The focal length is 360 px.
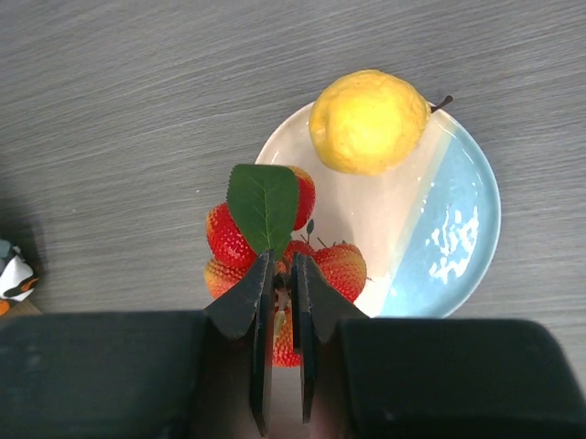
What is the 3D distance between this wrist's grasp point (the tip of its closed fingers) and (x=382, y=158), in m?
0.119

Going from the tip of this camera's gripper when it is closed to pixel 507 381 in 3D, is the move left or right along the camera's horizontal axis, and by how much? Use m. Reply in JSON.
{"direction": "right", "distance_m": 0.021}

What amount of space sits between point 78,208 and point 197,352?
1.356 ft

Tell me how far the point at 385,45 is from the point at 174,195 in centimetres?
23.4

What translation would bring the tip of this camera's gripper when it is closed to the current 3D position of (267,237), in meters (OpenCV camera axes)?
(-0.010, -0.009, 0.026)

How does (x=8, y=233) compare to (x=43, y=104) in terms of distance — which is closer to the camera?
(x=43, y=104)

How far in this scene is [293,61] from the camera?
1.008 ft

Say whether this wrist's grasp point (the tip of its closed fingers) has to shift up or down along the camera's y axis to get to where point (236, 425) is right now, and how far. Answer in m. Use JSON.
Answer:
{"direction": "down", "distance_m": 0.020}

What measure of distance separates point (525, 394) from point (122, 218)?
398 millimetres

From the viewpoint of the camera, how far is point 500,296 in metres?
0.290

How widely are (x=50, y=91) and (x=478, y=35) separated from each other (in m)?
0.411

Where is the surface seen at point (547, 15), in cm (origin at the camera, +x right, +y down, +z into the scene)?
(18.3, -14.8, 25.7)

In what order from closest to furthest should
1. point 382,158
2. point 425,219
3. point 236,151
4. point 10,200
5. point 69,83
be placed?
point 382,158 → point 425,219 → point 236,151 → point 69,83 → point 10,200

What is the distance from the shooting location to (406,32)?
0.282m

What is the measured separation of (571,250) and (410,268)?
0.396 feet

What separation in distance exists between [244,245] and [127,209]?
0.236 m

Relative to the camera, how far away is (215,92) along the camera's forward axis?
1.079 ft

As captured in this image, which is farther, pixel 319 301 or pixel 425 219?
pixel 425 219

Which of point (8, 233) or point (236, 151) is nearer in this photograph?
point (236, 151)

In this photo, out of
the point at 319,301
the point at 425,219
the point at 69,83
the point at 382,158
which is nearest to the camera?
the point at 319,301

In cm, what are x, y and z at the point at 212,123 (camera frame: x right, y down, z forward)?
(-7.6, -8.9, 33.4)

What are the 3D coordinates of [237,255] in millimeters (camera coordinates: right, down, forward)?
(-30, 19, 188)

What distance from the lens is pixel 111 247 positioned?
1.254 feet

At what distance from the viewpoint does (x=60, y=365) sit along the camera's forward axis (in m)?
0.031

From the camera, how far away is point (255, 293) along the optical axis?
99mm

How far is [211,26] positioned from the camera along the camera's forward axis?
0.321 m

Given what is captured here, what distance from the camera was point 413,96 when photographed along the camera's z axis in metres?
0.231
